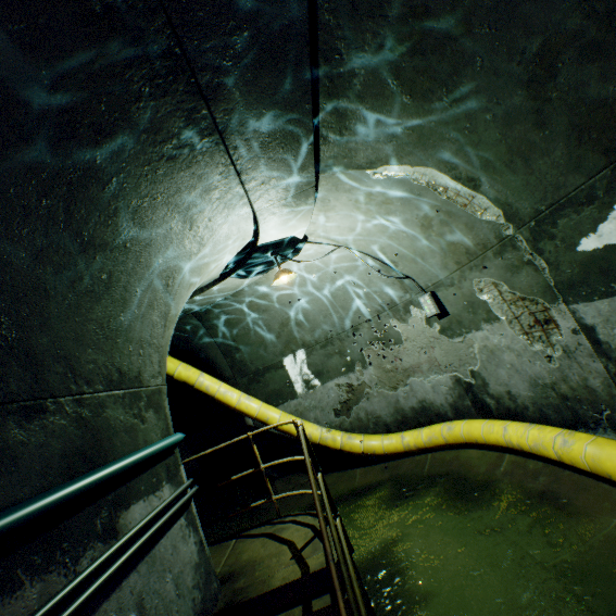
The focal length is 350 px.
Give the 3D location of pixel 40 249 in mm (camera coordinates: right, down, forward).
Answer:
(-1694, -371, 2127)

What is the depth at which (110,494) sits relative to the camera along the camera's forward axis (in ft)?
8.43

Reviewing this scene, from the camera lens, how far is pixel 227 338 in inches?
320

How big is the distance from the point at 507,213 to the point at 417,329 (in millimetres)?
3253

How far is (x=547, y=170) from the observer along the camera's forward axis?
10.3ft

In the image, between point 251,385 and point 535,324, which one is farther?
point 251,385

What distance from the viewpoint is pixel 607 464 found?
3582 mm

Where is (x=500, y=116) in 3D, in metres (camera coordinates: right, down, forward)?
(1.59, -1.59, 2.96)

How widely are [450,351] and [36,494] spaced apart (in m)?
6.00

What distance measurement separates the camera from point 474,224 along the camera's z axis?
4406mm

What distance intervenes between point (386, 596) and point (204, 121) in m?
5.33

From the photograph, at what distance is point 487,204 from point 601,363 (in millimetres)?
2043

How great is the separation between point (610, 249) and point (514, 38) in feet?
6.23

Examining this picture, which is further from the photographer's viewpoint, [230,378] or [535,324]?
[230,378]

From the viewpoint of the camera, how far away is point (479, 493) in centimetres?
517

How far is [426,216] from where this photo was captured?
16.0ft

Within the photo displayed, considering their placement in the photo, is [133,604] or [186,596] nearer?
[133,604]

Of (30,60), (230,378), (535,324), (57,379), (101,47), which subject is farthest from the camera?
(230,378)

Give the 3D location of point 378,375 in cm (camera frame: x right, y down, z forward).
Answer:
(153, 147, 767)

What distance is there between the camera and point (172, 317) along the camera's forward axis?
13.6ft

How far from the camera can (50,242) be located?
218 cm

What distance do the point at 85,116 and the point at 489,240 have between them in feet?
14.1

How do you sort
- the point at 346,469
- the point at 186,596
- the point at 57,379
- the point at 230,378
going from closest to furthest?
1. the point at 57,379
2. the point at 186,596
3. the point at 346,469
4. the point at 230,378
